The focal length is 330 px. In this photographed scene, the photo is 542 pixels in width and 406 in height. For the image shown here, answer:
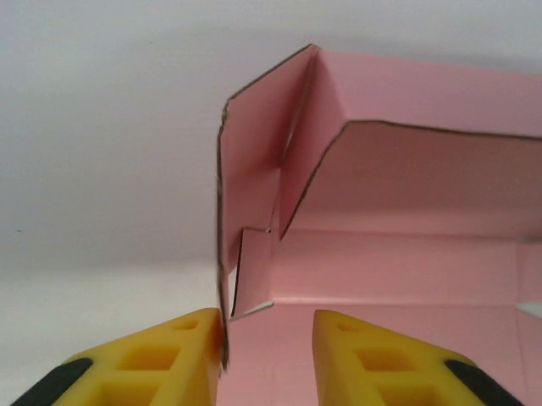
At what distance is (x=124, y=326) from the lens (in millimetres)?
161

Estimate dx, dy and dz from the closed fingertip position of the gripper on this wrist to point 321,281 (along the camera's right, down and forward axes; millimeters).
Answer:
(25, 6, 78)

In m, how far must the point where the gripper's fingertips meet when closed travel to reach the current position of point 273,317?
0.076

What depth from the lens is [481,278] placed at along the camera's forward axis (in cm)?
18.4

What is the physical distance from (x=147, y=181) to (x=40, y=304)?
0.253ft

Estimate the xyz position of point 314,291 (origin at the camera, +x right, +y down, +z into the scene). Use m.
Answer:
(0.024, 0.045, 0.170)

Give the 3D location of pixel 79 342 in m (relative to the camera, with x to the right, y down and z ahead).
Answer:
(-0.091, 0.067, 0.158)

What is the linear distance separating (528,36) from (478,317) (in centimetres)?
18.1

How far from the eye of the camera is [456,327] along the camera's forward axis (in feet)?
0.591

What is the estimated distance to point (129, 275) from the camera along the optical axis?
164mm

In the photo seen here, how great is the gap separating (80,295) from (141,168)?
68mm

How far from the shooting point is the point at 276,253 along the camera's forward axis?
168 mm

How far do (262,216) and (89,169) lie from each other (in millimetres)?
90

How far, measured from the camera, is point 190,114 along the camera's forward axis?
0.176m

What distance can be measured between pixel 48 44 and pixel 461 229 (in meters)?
0.239

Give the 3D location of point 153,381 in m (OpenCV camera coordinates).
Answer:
(-0.020, 0.031, 0.058)

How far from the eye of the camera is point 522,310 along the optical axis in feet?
0.613

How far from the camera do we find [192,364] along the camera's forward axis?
0.062 metres

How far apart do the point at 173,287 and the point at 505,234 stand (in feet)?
0.598

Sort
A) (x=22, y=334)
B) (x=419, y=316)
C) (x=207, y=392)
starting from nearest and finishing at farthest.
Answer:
(x=207, y=392) < (x=22, y=334) < (x=419, y=316)

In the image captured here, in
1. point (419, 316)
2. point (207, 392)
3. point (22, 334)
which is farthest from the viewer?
point (419, 316)

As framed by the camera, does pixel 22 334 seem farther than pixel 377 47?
No

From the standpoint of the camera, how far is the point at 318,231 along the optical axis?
0.571 feet

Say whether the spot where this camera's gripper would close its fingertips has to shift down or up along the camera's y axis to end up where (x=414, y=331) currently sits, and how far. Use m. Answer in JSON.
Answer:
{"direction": "down", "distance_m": 0.035}

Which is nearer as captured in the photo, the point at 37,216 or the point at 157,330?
the point at 157,330

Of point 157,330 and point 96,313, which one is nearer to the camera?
point 157,330

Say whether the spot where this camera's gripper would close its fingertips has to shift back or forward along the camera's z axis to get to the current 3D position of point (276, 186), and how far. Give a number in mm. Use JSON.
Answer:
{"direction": "forward", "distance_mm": 74}
